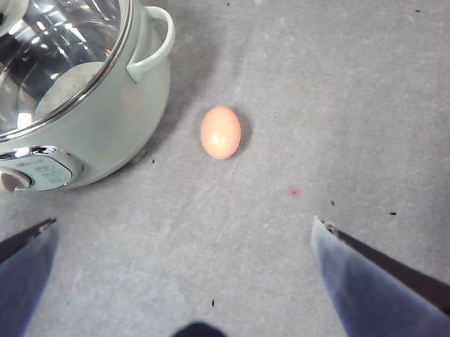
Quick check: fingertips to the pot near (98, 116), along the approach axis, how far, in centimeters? 20.0cm.
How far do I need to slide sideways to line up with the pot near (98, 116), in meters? Left by 0.083m.
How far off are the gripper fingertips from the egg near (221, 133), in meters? 0.246m.
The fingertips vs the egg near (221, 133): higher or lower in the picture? Lower.
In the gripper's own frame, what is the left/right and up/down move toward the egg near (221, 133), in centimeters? Right by 2.8cm; down by 4.0cm.
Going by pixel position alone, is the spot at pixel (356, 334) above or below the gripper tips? Below.
